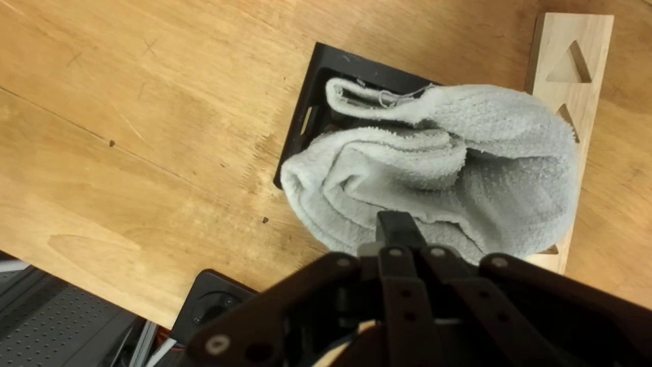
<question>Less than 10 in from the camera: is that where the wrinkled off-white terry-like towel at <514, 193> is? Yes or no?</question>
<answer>yes</answer>
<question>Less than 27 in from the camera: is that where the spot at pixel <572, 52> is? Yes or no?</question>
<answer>yes</answer>
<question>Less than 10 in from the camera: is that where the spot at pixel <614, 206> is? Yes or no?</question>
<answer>no</answer>
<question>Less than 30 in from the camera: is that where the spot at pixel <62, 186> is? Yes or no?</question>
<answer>yes</answer>
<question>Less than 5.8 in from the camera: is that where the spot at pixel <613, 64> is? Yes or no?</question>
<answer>no</answer>
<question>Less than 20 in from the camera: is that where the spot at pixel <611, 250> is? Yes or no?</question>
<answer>yes</answer>
